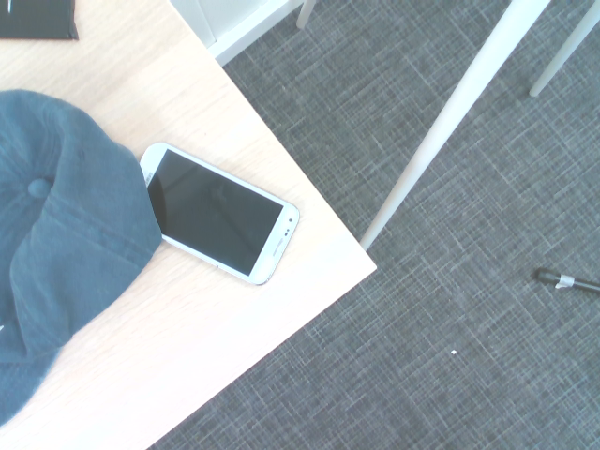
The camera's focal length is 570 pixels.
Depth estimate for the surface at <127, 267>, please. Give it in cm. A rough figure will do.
I'd say 41 centimeters.

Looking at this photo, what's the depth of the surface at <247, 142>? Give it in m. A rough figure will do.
It's 0.43 meters away.

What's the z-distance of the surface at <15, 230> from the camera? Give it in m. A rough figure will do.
About 0.42 meters.

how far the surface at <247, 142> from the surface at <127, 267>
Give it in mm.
approx 128 millimeters

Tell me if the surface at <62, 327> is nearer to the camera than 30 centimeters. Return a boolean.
false

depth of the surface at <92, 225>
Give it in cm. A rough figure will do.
The depth is 38 centimeters.

